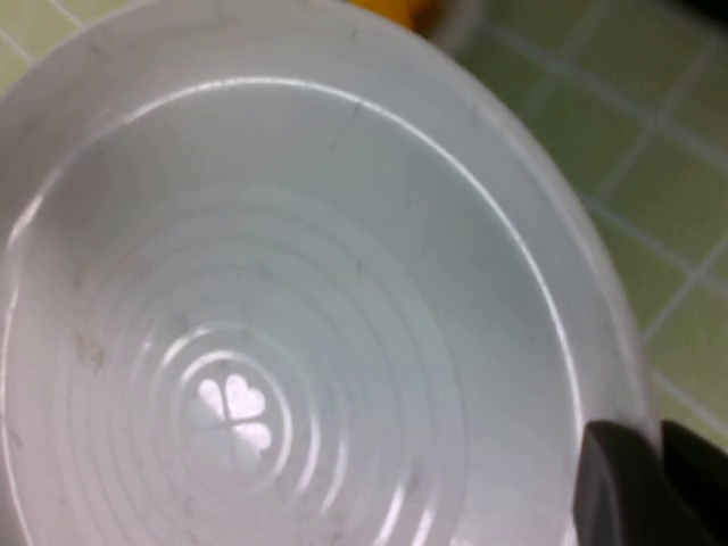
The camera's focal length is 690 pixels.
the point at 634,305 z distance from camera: 275 mm
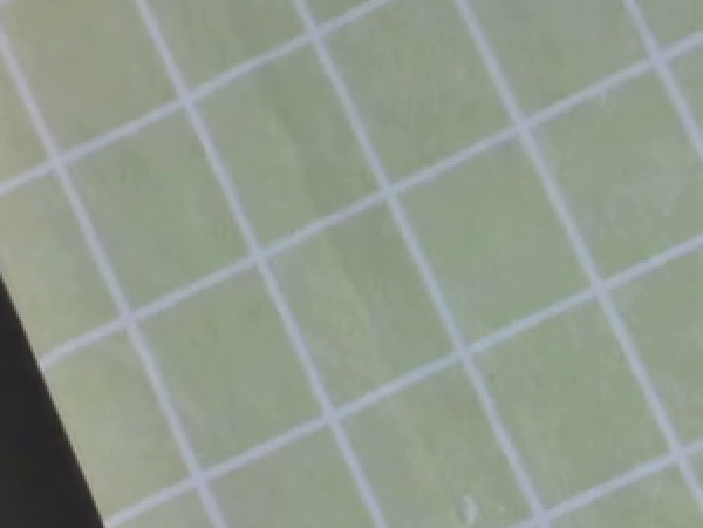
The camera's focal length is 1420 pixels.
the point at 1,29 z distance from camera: 409 mm
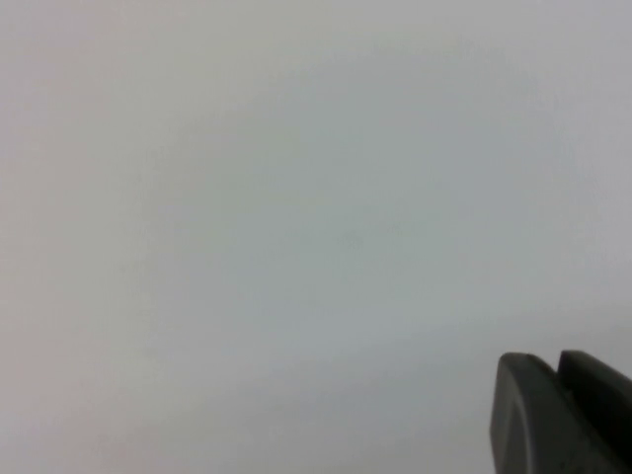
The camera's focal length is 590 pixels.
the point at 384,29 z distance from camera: 287 mm
